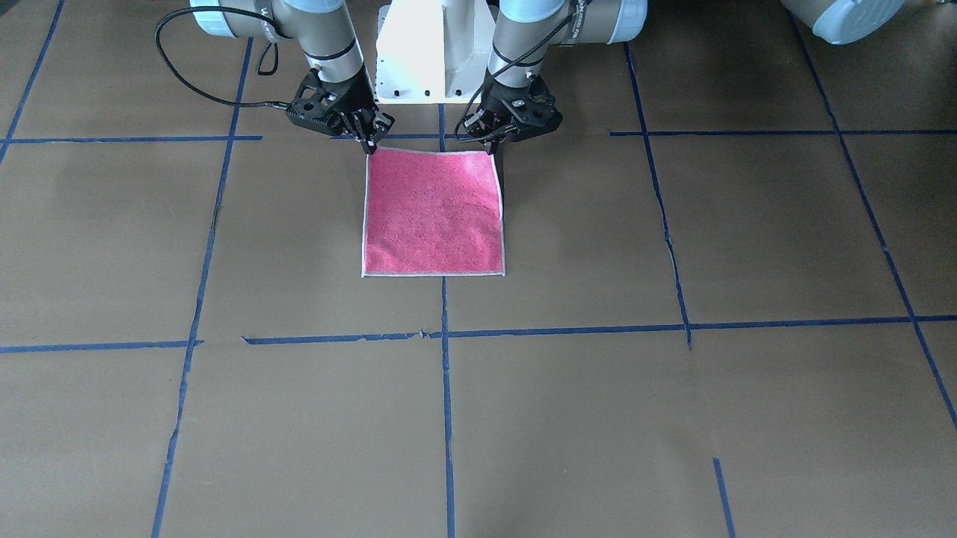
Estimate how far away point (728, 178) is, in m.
0.984
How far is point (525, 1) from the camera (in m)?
0.617
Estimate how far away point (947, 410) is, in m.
0.813
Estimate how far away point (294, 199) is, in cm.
92.3
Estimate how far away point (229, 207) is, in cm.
91.3
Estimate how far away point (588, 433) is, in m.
0.779
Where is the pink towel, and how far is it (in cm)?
(426, 214), 91.8 cm
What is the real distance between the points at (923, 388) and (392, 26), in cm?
112.6
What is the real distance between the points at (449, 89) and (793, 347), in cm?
76.8
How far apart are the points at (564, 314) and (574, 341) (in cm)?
4.7
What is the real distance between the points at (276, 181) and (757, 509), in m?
0.943
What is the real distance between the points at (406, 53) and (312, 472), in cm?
80.7
